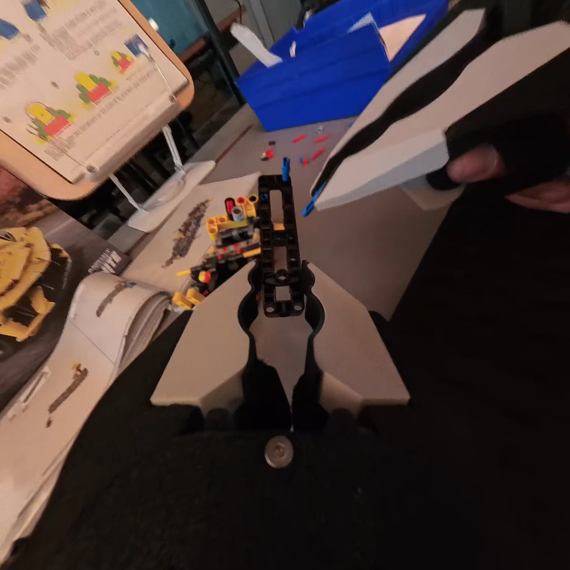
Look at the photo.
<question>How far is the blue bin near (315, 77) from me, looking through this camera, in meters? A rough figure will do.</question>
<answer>around 0.36 m</answer>
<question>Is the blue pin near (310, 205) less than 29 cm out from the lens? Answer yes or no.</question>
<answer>yes</answer>
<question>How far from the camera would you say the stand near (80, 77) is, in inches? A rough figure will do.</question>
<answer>around 15 in</answer>
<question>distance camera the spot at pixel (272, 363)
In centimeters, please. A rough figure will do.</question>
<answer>around 21 cm</answer>
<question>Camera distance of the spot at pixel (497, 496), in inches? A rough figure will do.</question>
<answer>around 2 in</answer>
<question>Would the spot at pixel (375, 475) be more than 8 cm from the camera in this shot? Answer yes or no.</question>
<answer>no</answer>
